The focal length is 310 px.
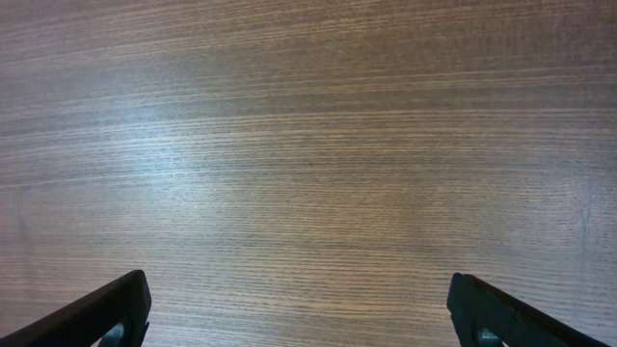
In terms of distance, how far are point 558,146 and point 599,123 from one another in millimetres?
27

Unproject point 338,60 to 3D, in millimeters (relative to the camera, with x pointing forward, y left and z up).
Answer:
(226, -24, 81)

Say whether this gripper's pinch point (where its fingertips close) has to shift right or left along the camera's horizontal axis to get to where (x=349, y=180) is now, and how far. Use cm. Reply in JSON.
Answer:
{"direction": "right", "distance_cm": 3.2}

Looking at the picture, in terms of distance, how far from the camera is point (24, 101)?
0.274m

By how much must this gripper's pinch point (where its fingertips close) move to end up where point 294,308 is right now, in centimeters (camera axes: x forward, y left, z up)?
(14.2, 0.8, -6.9)

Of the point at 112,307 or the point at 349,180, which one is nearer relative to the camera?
the point at 112,307

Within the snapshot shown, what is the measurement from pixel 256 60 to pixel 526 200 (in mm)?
214

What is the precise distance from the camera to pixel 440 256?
217 mm

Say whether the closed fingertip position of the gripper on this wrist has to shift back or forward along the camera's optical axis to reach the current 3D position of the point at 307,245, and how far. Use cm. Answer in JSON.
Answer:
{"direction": "forward", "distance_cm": 13.9}

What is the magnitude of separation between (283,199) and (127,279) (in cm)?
15.5

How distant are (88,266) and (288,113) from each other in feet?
0.714

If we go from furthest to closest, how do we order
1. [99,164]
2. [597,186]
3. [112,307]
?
[99,164]
[597,186]
[112,307]

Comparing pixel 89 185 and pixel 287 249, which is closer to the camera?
pixel 287 249

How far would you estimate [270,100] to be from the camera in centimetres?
23.5

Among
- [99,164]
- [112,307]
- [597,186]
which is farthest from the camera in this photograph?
[99,164]

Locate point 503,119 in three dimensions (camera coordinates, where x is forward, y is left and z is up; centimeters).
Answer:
(20.8, -13.3, 3.6)

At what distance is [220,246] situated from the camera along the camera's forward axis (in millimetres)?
245

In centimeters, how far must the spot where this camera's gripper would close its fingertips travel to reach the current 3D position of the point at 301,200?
13.9

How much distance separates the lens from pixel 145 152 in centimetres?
25.4

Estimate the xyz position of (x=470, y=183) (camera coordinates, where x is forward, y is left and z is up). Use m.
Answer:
(0.213, -0.113, -0.008)

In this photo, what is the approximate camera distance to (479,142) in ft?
0.692

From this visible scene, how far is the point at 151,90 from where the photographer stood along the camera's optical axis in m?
0.252

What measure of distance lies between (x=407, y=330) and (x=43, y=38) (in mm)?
380

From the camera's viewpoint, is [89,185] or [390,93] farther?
[89,185]

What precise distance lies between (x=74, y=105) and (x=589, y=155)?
0.389 metres

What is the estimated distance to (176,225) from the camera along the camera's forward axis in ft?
0.825

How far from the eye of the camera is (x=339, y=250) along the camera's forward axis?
22.9cm
